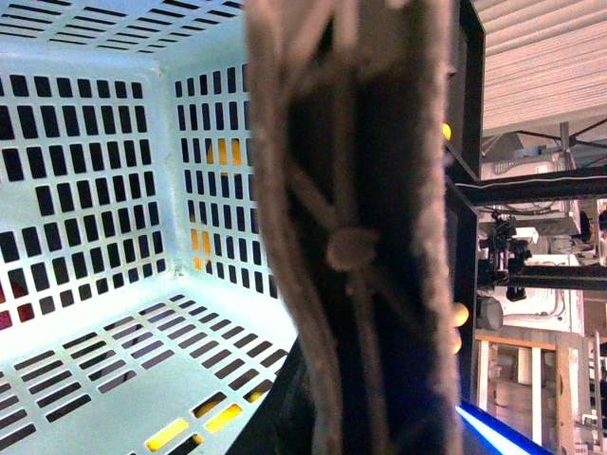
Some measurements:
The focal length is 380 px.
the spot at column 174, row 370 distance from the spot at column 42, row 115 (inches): 7.7
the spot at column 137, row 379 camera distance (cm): 24.8
